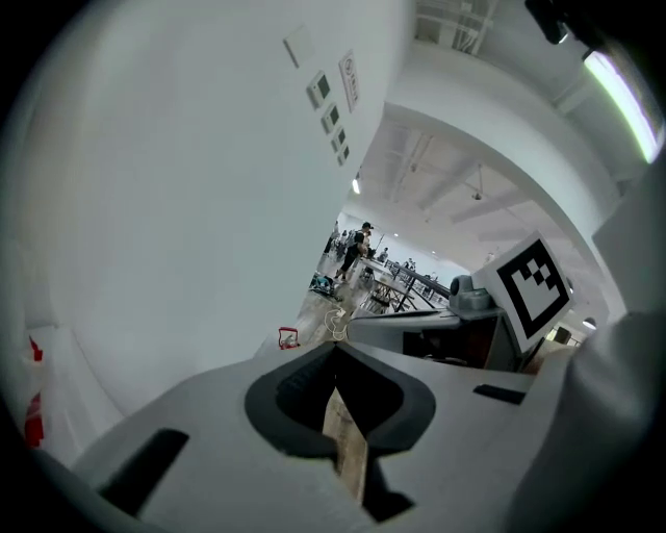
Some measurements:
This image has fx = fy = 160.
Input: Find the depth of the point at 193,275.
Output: 10.7 in
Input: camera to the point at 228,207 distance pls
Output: 11.5 in
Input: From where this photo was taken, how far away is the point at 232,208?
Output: 12.0 in
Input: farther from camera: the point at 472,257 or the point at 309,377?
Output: The point at 472,257
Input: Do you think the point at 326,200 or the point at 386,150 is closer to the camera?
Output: The point at 326,200
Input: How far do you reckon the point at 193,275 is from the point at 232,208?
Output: 6.6 in
